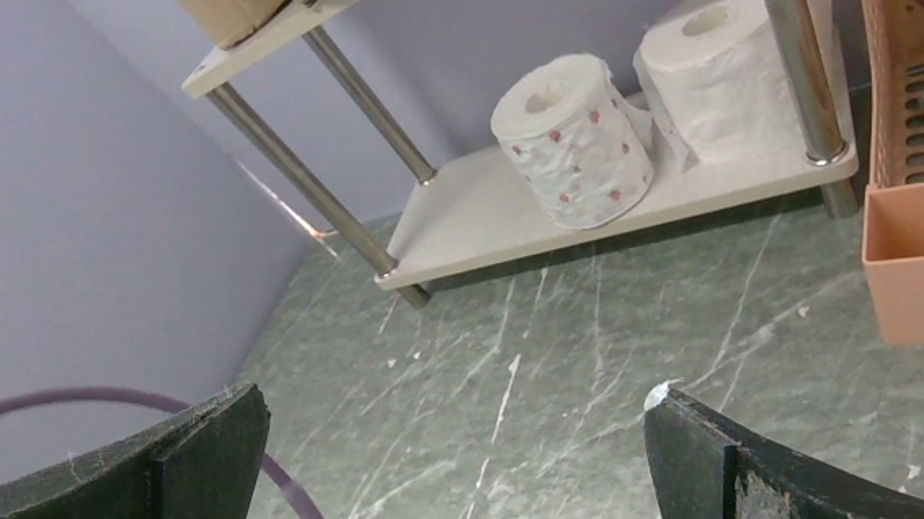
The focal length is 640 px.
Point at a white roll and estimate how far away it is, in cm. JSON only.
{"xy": [562, 129], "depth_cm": 51.7}
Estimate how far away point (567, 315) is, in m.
0.64
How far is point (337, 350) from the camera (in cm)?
83.3
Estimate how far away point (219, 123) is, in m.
0.95
